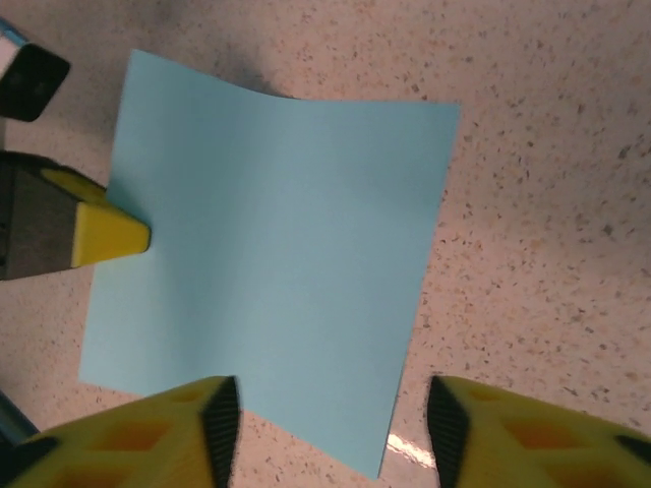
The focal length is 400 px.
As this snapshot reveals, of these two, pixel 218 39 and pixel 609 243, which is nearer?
pixel 609 243

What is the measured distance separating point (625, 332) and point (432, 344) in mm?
78

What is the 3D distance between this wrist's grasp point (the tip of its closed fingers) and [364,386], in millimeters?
126

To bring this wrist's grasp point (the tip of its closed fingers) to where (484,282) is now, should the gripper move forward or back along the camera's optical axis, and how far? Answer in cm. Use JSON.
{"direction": "forward", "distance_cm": 9.1}

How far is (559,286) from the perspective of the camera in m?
0.17

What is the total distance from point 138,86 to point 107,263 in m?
0.10

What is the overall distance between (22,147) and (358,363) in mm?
446

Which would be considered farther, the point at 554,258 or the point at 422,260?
the point at 422,260

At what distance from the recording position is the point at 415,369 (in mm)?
198

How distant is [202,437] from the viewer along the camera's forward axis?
71 millimetres

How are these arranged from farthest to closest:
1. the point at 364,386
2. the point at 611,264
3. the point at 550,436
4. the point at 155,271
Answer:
the point at 155,271, the point at 364,386, the point at 611,264, the point at 550,436

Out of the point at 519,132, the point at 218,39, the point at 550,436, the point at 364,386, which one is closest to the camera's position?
the point at 550,436

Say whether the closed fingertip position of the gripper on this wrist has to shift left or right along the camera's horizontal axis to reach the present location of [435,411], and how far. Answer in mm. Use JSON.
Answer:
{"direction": "right", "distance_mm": 23}

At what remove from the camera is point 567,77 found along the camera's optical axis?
17.1 centimetres

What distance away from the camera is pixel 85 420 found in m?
0.07

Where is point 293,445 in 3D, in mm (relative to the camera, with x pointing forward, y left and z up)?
(233, 20, -116)

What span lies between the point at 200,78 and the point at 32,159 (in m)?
0.10

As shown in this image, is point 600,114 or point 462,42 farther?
point 462,42

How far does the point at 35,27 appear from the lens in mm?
432

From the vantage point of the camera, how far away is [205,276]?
0.24 meters

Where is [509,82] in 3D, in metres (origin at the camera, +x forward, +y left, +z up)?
(0.183, -0.085, 0.077)

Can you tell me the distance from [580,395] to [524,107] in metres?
0.13

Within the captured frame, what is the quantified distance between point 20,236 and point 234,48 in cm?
17.8

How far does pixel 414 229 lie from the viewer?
20.3 centimetres

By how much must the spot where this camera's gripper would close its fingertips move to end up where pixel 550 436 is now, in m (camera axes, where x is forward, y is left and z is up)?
(-0.024, -0.038, 0.002)

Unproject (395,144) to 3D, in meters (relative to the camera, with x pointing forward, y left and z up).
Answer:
(0.211, -0.036, 0.055)

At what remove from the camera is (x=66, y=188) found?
0.20 metres
